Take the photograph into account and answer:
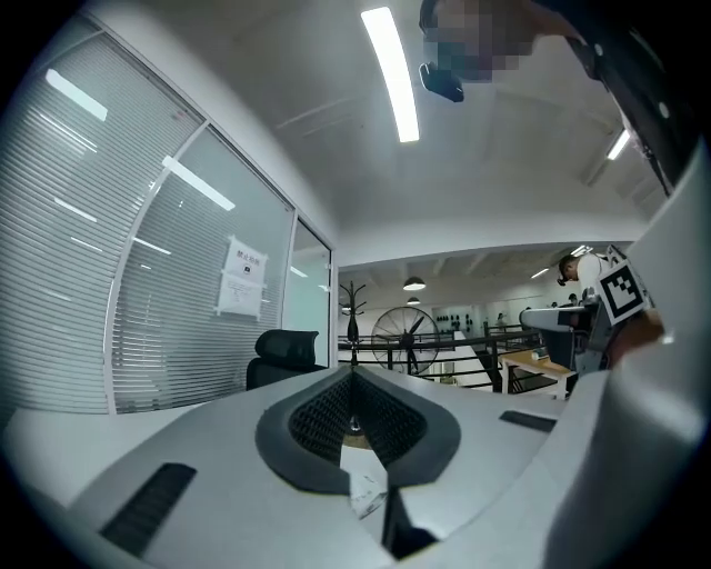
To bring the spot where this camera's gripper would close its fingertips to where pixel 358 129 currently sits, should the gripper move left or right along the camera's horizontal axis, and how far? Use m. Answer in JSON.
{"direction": "right", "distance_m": 0.071}

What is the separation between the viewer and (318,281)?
199.2cm

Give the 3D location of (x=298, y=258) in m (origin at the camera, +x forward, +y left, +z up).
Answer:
(1.627, 0.539, 0.274)

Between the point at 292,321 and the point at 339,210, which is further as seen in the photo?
the point at 339,210

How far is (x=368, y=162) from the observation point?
2.179 metres

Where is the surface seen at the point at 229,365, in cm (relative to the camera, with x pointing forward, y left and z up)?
(78.9, 70.7, -45.9)

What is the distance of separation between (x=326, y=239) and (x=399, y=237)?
3.384 ft

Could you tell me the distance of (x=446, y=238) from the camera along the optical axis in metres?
2.067

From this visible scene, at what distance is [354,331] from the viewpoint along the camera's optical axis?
183.3 centimetres

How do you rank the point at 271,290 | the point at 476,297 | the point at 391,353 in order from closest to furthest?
the point at 271,290
the point at 391,353
the point at 476,297

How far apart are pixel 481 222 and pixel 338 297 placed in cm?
230.5

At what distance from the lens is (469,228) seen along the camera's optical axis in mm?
1983

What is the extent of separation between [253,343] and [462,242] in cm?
253.0

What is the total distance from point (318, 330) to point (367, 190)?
242.0cm

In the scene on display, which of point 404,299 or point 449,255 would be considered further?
point 404,299

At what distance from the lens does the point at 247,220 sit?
3.305 feet

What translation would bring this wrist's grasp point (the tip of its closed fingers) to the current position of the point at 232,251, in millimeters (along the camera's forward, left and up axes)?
(781, 737, 261)

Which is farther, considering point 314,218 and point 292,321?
point 314,218

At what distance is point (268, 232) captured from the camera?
120.5cm

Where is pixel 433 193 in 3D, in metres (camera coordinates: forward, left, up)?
(2.301, -1.285, 1.447)

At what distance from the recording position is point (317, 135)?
173.0 cm

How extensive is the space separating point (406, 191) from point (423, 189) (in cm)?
29.1

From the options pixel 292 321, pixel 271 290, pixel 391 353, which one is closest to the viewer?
pixel 271 290

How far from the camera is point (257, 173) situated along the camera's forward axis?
1.070m

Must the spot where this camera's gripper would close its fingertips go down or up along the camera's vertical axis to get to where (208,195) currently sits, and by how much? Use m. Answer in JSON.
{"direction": "up", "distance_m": 0.576}

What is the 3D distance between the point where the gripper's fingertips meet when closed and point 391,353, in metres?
2.132

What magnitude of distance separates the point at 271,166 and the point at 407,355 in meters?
2.221
